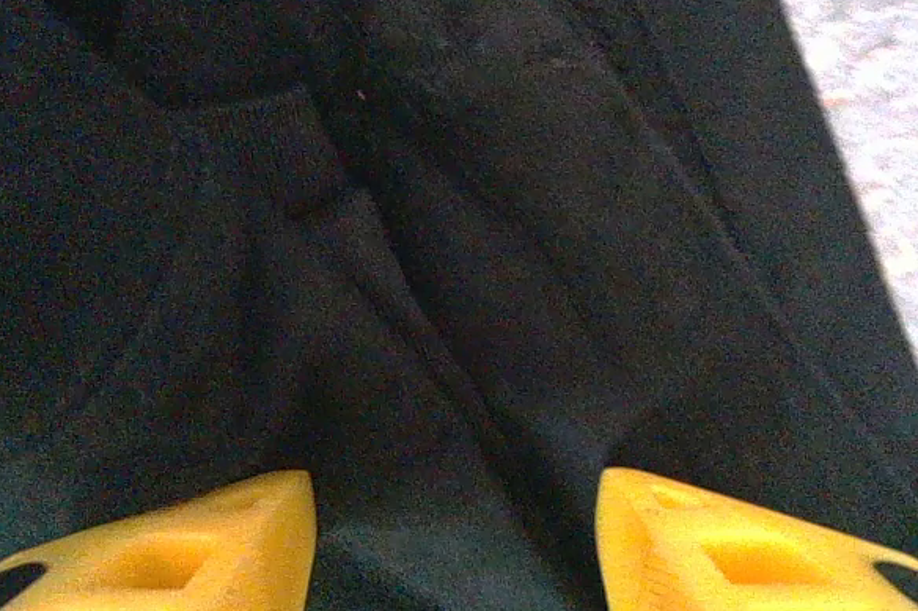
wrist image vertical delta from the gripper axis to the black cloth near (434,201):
up: 0.043 m
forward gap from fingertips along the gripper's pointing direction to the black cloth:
0.013 m
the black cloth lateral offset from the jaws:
left: 0.003 m
